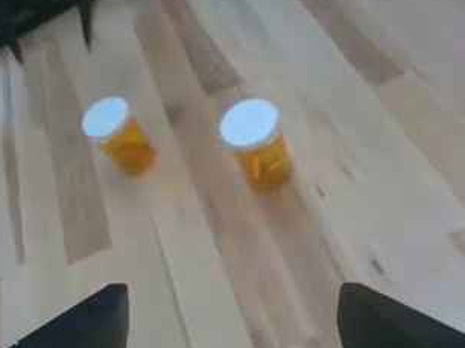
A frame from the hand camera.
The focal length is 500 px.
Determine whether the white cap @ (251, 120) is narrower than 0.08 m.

Yes

